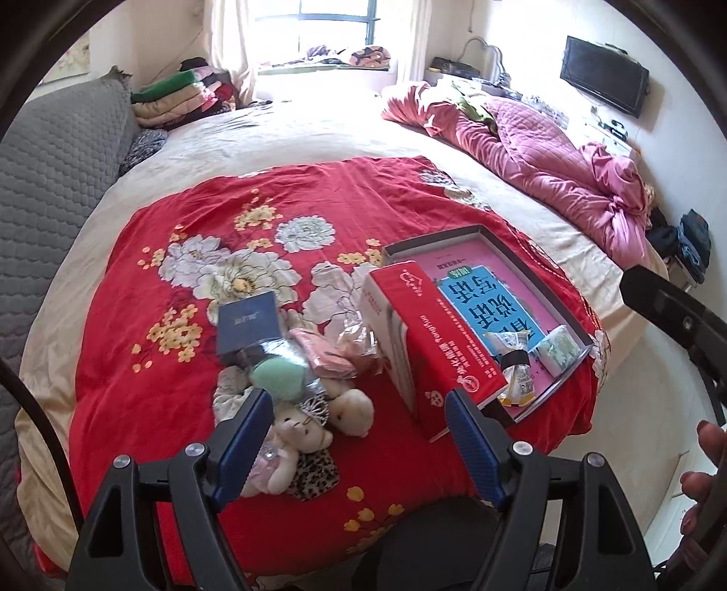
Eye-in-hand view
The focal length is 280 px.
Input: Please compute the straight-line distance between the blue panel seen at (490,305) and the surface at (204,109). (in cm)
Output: Roughly 190.4 centimetres
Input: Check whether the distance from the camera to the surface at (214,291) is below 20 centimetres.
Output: No
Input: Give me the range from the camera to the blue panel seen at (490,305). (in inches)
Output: Roughly 15.4 inches
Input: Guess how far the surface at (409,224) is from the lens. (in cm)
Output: Roughly 49.6 centimetres
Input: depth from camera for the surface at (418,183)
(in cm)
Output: Roughly 59.2 centimetres
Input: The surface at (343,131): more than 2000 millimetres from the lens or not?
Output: No
